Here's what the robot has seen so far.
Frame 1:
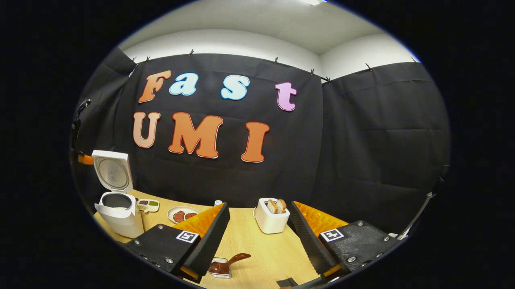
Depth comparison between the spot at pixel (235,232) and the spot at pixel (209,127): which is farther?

The spot at pixel (209,127) is deeper.

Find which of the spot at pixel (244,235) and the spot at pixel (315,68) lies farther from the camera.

the spot at pixel (315,68)

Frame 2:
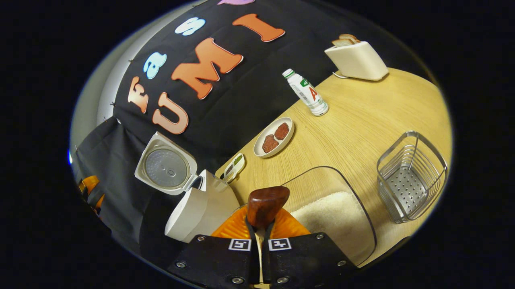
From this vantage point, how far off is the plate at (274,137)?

It's about 52.7 cm away.

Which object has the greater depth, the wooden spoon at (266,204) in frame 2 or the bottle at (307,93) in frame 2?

The bottle, I'd say.

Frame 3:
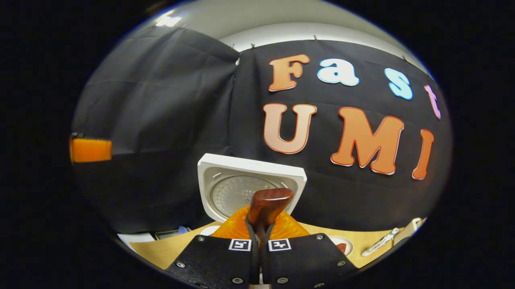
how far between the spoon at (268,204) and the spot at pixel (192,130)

Around 73.0 cm.

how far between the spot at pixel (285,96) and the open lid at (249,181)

I'd say 62.7 cm.

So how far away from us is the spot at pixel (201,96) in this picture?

Somewhere near 68.2 cm.

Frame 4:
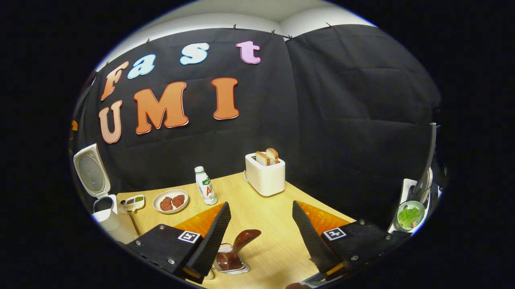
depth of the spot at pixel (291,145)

Depth: 103.6 cm.

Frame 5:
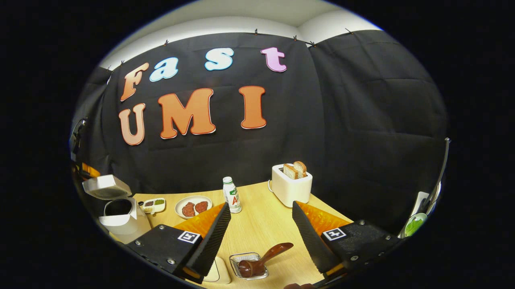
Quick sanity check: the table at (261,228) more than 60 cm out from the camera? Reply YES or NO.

NO.

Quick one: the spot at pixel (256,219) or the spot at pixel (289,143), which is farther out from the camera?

That would be the spot at pixel (289,143).

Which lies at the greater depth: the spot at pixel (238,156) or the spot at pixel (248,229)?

The spot at pixel (238,156) is further away.

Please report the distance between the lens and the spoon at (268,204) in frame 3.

8.6 cm.

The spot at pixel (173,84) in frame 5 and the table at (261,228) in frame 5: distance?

It comes to 100.0 cm.

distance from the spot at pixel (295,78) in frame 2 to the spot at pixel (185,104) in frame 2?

It comes to 68.5 cm.

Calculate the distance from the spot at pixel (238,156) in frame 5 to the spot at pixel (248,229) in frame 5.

51.9 cm or so.

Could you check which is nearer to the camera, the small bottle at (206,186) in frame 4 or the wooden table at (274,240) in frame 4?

The wooden table, I think.

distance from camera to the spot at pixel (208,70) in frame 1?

78.3 cm from the camera.

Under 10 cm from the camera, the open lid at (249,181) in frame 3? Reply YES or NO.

NO.

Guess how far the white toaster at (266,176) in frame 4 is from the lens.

47.8 cm or so.

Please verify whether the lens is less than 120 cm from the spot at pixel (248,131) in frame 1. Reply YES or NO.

YES.

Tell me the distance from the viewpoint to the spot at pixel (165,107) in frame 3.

It's 51.3 cm away.

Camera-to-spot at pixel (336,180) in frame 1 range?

I'd estimate 79.5 cm.

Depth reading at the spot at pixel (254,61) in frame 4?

It's roughly 74.1 cm from the lens.

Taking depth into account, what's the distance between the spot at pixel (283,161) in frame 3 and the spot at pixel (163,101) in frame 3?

About 75.7 cm apart.

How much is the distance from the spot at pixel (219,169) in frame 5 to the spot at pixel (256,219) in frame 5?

46.9 cm

